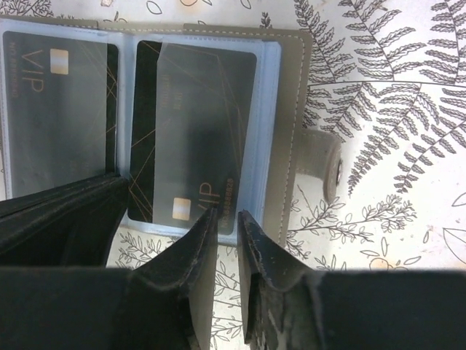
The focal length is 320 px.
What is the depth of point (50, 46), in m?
0.147
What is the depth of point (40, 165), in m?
0.161
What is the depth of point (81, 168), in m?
0.159
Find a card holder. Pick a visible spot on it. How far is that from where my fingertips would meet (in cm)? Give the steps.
Where the fingertips would meet: at (227, 217), depth: about 14.9 cm
Card holder: at (175, 112), depth: about 14.7 cm
Forward = object depth - fingertip depth = 14.7 - 14.9 = -0.2 cm
Right of the fingertips: about -2.4 cm
Down from the fingertips: about -4.9 cm
Distance = sqrt(forward^2 + right^2 + down^2) = sqrt((-0.2)^2 + (-2.4)^2 + (-4.9)^2) = 5.5 cm
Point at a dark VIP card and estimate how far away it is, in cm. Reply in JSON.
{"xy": [61, 71], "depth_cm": 14.9}
